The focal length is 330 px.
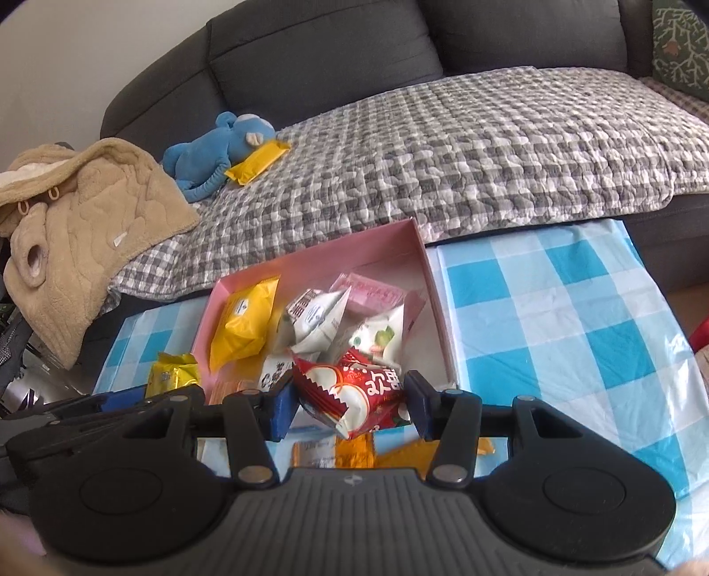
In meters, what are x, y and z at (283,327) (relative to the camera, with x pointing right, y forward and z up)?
(-0.062, 0.301, -0.024)

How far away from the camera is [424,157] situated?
0.366 meters

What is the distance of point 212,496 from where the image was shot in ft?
0.156

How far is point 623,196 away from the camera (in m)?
0.279

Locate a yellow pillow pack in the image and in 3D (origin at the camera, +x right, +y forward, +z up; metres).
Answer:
(241, 321), at (-0.112, 0.325, -0.020)

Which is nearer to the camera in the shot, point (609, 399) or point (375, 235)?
point (609, 399)

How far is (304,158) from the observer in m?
0.542

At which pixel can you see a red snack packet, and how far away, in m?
[349, 394], 0.114 m

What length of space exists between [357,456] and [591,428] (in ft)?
0.580

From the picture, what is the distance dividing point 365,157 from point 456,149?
124 millimetres

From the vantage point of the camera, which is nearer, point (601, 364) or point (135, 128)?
point (601, 364)

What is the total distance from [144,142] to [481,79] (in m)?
0.985

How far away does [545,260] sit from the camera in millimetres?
296

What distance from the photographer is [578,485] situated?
45mm

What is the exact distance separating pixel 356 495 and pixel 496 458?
19.3 cm

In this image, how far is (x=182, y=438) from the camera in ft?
0.208

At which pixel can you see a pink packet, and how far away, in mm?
(370,290), 305 mm

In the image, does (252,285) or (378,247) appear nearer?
(378,247)

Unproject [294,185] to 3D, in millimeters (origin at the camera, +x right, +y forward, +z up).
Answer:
(-82, 446, 165)

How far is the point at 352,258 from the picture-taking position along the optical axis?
0.371 meters
